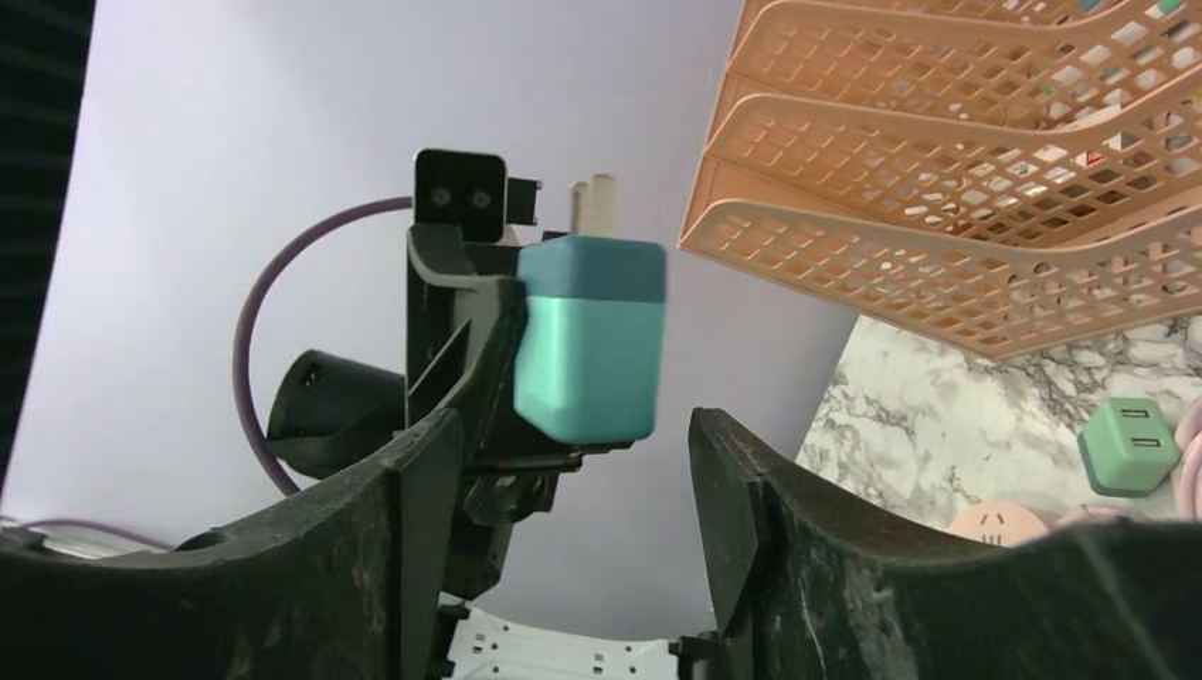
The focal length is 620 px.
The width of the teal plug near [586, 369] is 3.4 centimetres.
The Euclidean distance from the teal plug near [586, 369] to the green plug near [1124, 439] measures 34.2 centimetres.
